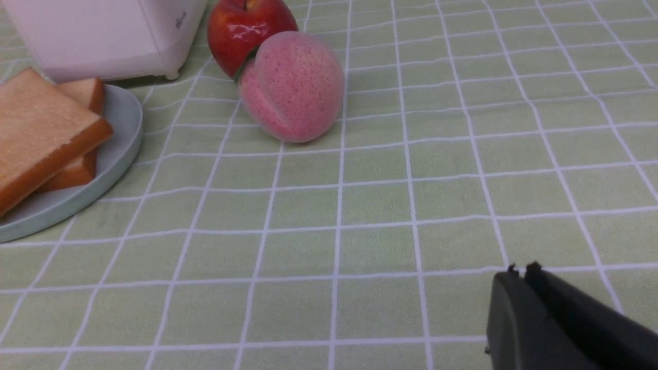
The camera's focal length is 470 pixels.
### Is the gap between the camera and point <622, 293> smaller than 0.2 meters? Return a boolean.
False

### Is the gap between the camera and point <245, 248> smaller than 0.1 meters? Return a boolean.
False

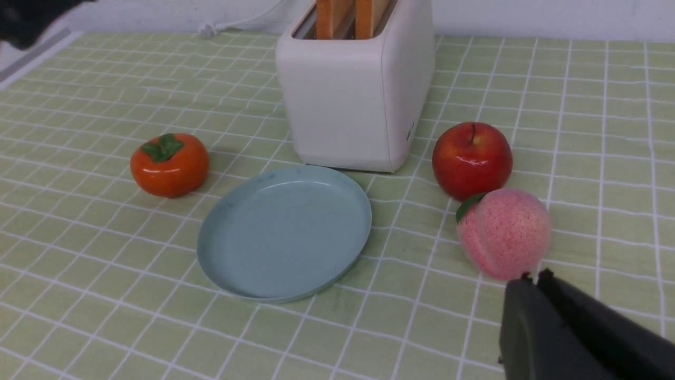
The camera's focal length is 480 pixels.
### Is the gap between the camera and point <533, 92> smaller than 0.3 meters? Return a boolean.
False

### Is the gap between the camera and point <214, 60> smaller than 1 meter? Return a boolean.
True

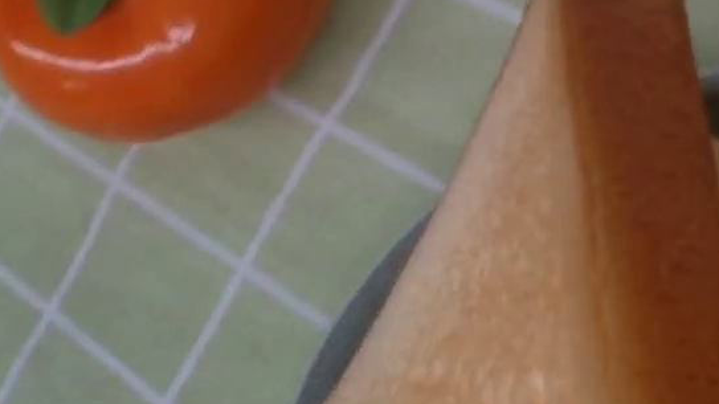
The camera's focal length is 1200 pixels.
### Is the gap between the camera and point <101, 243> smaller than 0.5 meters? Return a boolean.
True

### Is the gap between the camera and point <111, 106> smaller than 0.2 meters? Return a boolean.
False

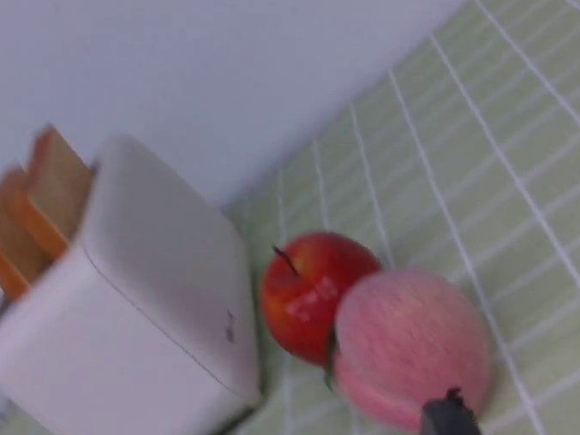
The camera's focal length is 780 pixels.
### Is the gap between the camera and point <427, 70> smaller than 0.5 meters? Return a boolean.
False

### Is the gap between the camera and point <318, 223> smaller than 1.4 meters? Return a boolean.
True

